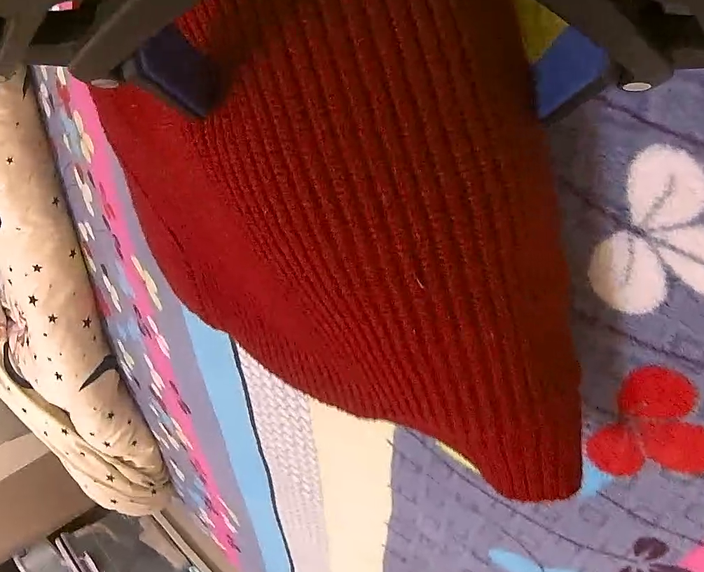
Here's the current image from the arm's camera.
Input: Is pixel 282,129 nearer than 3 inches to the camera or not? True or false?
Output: false
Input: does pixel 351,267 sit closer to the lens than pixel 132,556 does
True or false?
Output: true
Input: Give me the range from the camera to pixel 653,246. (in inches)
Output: 6.6
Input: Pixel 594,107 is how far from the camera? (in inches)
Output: 6.3
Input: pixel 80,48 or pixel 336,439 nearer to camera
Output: pixel 80,48
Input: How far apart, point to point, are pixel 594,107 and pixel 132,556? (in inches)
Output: 93.6
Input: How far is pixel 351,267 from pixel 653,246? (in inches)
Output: 4.4
